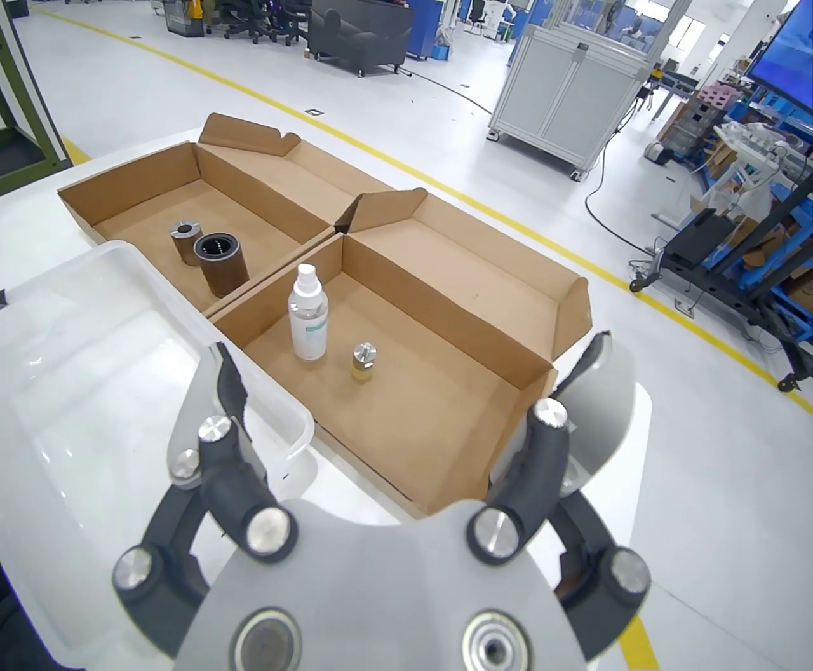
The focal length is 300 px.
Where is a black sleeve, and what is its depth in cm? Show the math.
Pixel: (220, 263)
Endpoints: (202, 271), (243, 254)
Span in pixels = sqrt((243 - 202)^2 + (271 - 254)^2) = 44 px
True span ≈ 5.1 cm
Depth = focal length * true span / span in pixels = 300 * 5.1 / 44 = 34.8 cm
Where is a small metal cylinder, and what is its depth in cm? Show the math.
Pixel: (183, 239)
Endpoints: (184, 263), (186, 222)
Span in pixels = sqrt((186 - 184)^2 + (263 - 222)^2) = 41 px
True span ≈ 5.6 cm
Depth = focal length * true span / span in pixels = 300 * 5.6 / 41 = 41.0 cm
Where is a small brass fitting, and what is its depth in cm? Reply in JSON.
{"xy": [364, 363], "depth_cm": 33.6}
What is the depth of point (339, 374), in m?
0.366
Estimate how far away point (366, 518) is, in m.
0.281
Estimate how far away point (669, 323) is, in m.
1.434
